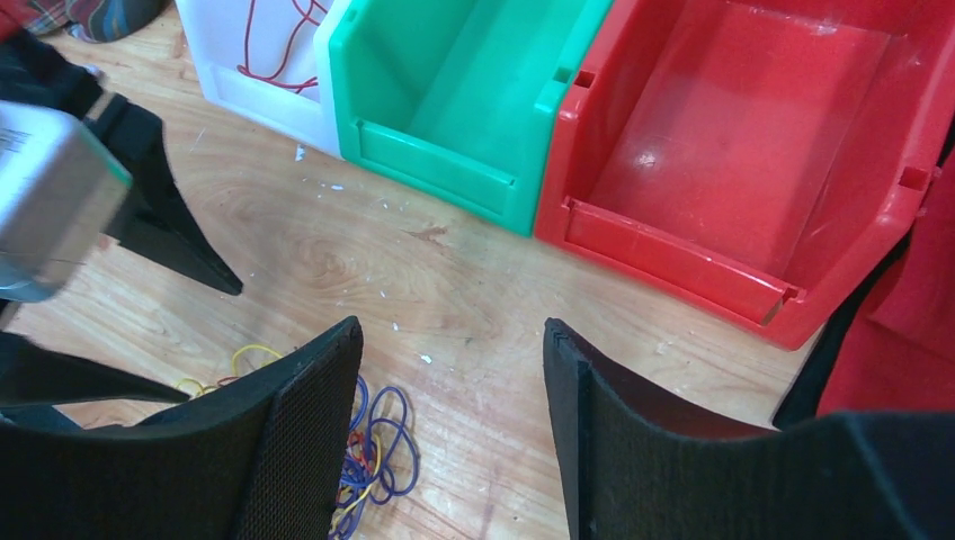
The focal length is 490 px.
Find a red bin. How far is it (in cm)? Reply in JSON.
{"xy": [753, 118], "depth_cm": 24.3}
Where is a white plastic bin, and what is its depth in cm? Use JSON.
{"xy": [286, 111], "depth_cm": 28.2}
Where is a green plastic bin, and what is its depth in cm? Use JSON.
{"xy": [455, 68], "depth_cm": 30.1}
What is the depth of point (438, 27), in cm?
28.7
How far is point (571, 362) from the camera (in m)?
0.10
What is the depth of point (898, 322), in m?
0.18
